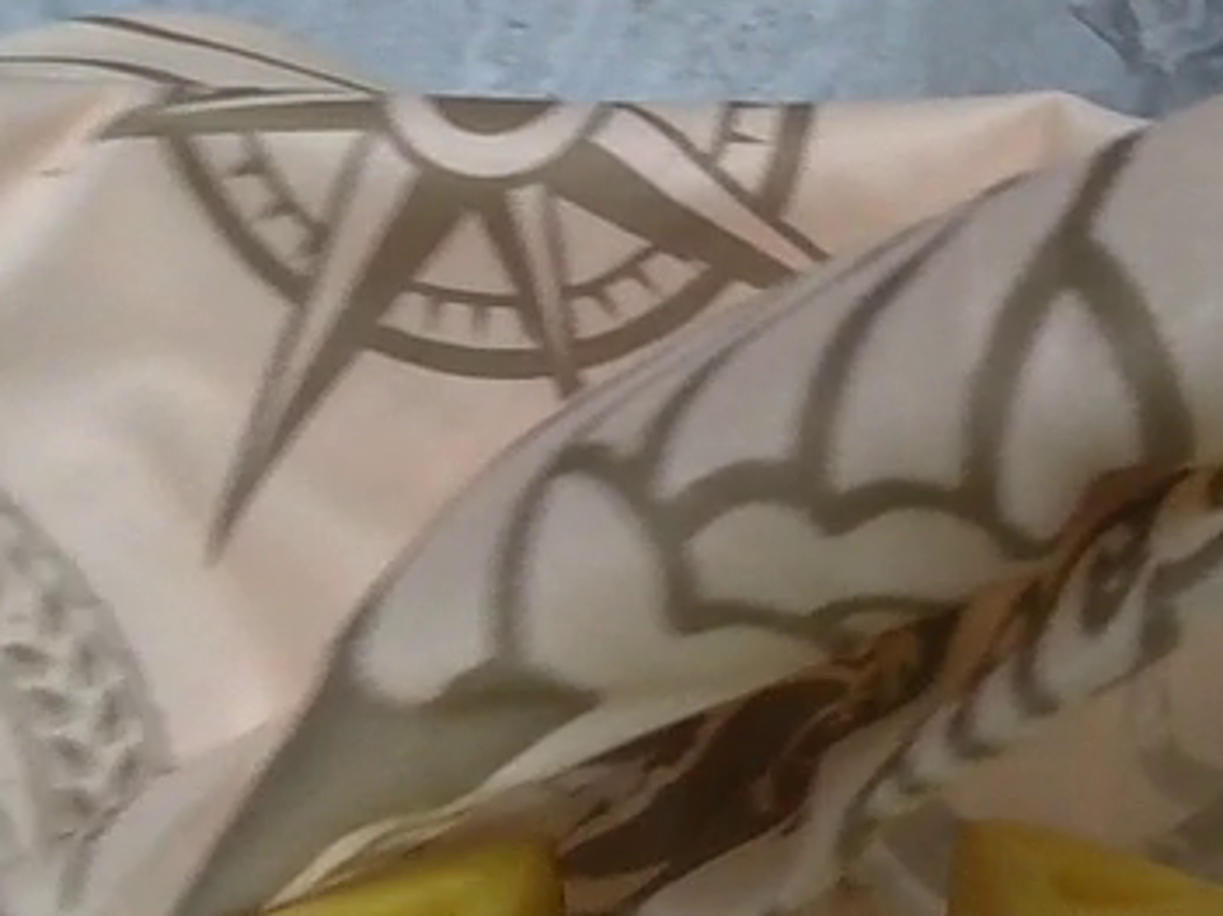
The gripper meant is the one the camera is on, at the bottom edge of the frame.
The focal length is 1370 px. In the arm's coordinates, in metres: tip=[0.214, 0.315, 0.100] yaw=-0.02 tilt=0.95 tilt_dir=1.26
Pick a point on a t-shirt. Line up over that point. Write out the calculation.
T-shirt: pixel (674, 416)
Spot straight below the gripper: (690, 914)
Gap right in the picture ≈ -0.015 m
Gap up in the picture ≈ 0.024 m
Picture right, in the arm's axes = (cos(yaw), sin(yaw)) = (cos(-0.02), sin(-0.02)) = (1.000, -0.020)
Picture up, in the arm's axes = (-sin(yaw), cos(yaw)) = (0.020, 1.000)
Move = gap right · picture right + gap up · picture up = -0.015 · (1.000, -0.020) + 0.024 · (0.020, 1.000) = (-0.015, 0.024) m
Target = tip + move = (0.214, 0.315) + (-0.015, 0.024) = (0.199, 0.339) m
Length of the move = √((-0.015)² + 0.024²) = 0.028 m
Lined up before moving (within 0.02 m)? 0.028 ≥ 0.02, so no
